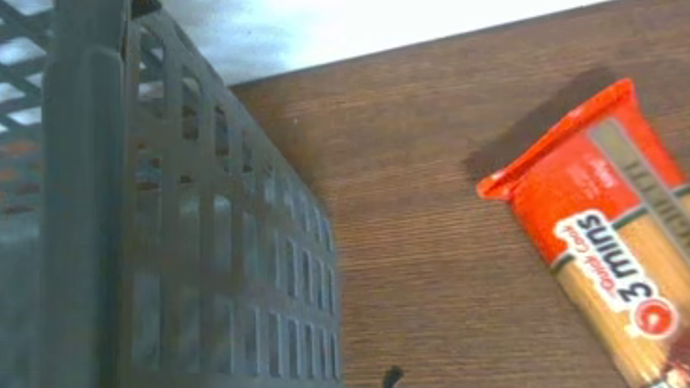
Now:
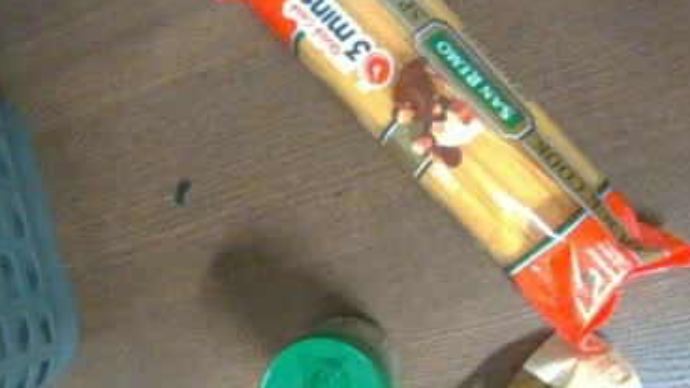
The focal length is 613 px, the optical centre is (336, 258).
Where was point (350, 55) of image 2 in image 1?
[624, 295]
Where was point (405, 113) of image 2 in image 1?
[679, 375]
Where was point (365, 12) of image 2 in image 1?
[652, 253]
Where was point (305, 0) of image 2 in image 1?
[582, 224]
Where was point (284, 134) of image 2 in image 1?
[519, 348]
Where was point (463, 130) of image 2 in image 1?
out of view
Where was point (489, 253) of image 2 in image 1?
out of view
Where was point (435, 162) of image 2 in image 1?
out of view
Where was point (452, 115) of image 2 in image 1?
out of view
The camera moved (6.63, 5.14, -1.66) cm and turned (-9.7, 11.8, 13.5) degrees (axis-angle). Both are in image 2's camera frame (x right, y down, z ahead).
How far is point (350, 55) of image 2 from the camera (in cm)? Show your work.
Same point in image 1: (624, 295)
Lens distortion: small
With the camera's turn undone = (624, 295) rotated by (9.7, -11.8, -13.5) degrees = (474, 142)
Shift in x = 474 - 350 = 124 px
Pixels from centre = 474 - 336 = 138 px
Depth = (focal length * move right - pixels from centre * move ahead) / shift = (613 * 6.63 - 138 * (-1.66)) / 124 = (4064.19 - (-229.08)) / 124 = 4293.27 / 124 = 34.6 cm
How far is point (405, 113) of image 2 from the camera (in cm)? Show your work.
Same point in image 1: (679, 375)
Lens distortion: small
With the camera's turn undone = (679, 375) rotated by (9.7, -11.8, -13.5) degrees = (532, 204)
Shift in x = 532 - 405 = 127 px
Pixels from centre = 532 - 336 = 196 px
Depth = (focal length * move right - pixels from centre * move ahead) / shift = (613 * 6.63 - 196 * (-1.66)) / 127 = (4064.19 - (-325.36)) / 127 = 4389.55 / 127 = 34.6 cm
